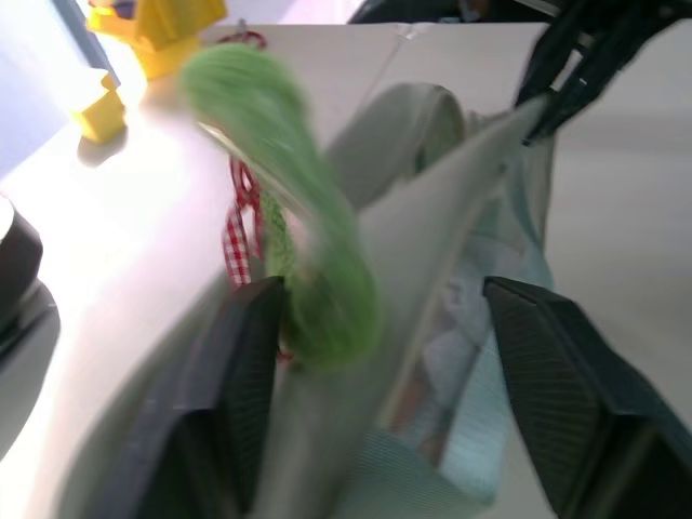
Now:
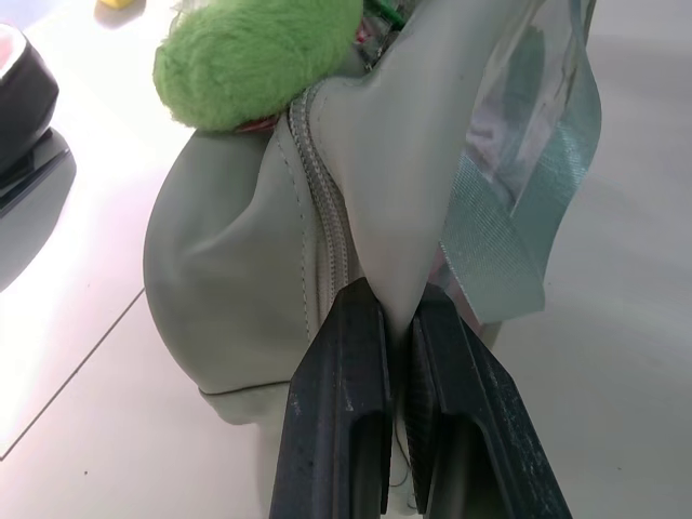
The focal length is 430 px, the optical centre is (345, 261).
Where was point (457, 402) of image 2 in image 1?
on the gripper
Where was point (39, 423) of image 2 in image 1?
out of view
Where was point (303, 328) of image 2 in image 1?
out of view
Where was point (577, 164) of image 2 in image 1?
hidden
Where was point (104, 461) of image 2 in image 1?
out of view
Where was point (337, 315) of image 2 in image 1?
on the gripper
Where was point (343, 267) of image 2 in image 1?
out of view
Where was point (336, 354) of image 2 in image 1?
on the gripper
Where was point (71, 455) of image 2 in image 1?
out of view
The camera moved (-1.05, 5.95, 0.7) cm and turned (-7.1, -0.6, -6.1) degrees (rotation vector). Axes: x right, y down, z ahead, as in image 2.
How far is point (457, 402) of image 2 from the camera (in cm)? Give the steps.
In image 1: it moves with the camera, so can't triangulate
Depth ≈ 6.2 cm
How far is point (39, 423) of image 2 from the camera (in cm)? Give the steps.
In image 1: out of view, so can't triangulate
Depth ≈ 21.8 cm
